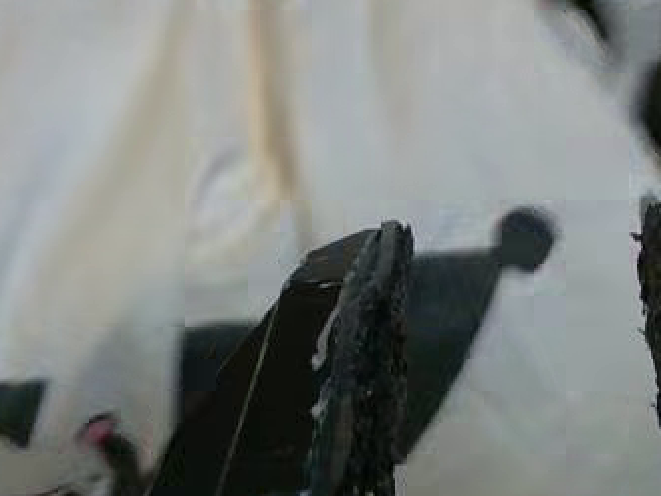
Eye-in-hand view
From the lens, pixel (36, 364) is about 8.8 in away.
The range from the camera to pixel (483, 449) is 9.4 in.
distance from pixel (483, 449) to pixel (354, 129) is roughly 4.0 in
